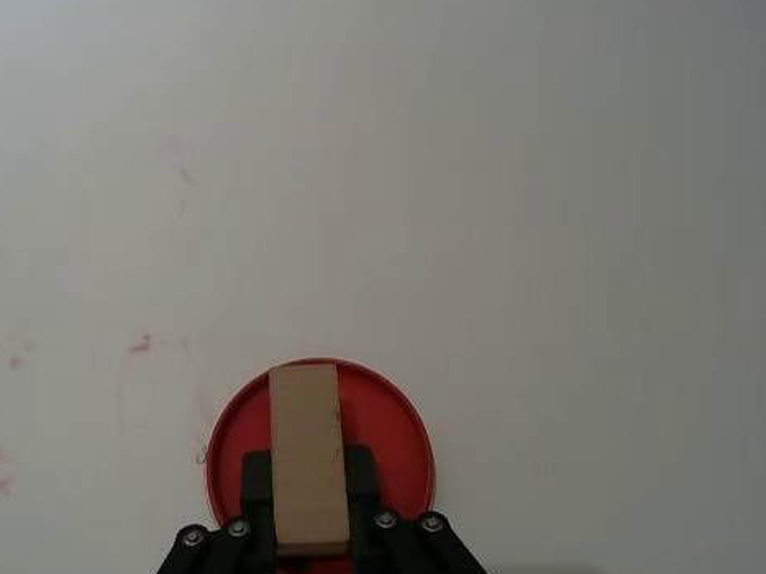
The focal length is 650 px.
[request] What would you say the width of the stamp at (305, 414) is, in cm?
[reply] 1.8 centimetres
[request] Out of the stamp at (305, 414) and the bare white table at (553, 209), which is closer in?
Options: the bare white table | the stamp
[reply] the stamp
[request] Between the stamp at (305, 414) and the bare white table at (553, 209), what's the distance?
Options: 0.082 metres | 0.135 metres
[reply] 0.135 metres
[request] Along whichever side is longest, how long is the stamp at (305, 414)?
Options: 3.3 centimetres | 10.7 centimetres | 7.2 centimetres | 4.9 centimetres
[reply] 4.9 centimetres
